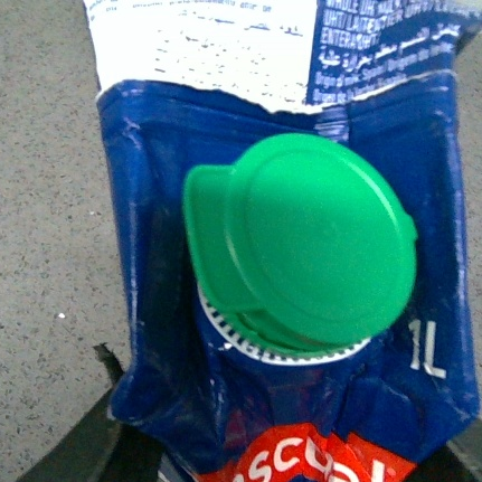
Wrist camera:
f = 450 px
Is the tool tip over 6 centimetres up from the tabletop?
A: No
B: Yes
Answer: B
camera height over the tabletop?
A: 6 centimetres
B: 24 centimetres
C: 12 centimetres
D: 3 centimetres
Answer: B
